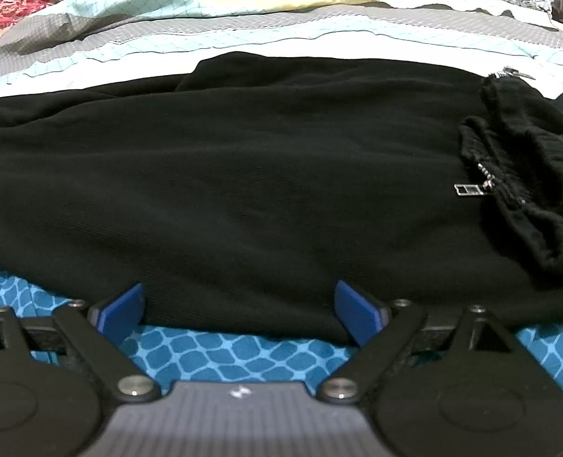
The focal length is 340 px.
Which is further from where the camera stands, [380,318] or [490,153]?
[490,153]

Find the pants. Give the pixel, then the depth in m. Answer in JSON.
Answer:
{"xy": [199, 183], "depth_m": 0.180}

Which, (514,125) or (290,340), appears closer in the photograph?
(290,340)

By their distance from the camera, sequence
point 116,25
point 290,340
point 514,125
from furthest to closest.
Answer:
1. point 116,25
2. point 514,125
3. point 290,340

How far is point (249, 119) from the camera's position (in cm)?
21.5

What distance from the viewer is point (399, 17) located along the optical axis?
1.470 ft

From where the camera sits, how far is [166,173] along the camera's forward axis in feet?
0.616

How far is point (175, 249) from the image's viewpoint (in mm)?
154

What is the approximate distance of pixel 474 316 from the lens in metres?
0.083

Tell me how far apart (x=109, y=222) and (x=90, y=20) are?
70.0 cm

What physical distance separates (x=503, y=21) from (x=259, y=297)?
0.659 m

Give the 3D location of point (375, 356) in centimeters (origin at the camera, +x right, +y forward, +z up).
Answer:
(2.1, 7.1, -2.8)

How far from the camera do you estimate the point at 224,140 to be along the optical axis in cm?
20.5

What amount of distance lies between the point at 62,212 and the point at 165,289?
84mm

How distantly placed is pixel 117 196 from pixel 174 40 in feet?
1.326

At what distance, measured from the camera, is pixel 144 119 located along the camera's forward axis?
224 mm

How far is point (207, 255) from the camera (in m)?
0.152

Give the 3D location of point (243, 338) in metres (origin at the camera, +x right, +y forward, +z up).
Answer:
(-0.015, 0.137, -0.045)
